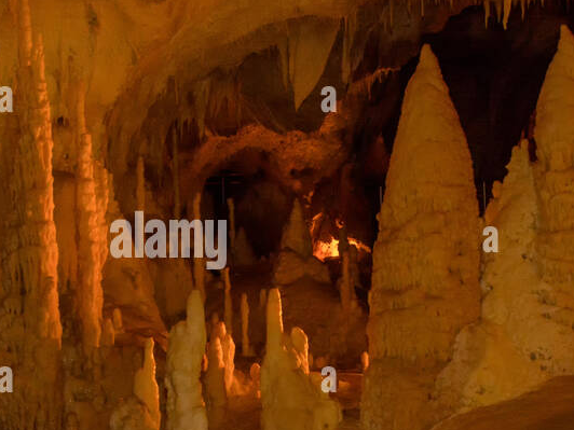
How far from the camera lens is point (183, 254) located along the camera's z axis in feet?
78.7

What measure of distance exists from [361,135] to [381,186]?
121 cm

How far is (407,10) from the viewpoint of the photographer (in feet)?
71.9

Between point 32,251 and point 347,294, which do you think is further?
point 347,294

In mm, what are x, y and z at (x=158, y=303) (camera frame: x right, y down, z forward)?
(-2173, 1491, 21717)

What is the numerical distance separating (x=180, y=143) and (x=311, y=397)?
1251 cm

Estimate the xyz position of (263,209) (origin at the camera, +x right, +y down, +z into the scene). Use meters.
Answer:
(-0.54, -0.12, 29.71)

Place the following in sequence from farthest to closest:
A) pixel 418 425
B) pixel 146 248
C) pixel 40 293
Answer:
pixel 146 248
pixel 40 293
pixel 418 425

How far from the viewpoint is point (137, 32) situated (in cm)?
1758

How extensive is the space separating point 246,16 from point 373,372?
720cm

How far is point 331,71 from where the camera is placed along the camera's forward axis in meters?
24.4

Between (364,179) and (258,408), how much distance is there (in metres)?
13.0

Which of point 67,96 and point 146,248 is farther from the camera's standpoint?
point 146,248

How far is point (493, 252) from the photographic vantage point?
12.1 m

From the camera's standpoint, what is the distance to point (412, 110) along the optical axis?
521 inches

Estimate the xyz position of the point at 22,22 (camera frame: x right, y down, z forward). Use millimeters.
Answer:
(-3325, -2428, 16184)

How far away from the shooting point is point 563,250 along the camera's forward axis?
12.8 m

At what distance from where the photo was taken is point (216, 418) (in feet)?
50.8

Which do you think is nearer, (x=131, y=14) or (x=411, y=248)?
(x=411, y=248)

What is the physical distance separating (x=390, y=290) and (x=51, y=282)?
4.62 meters

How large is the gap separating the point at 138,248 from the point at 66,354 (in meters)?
4.25

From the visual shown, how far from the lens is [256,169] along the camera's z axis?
95.3 ft

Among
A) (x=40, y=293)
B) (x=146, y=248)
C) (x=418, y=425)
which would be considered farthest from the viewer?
(x=146, y=248)
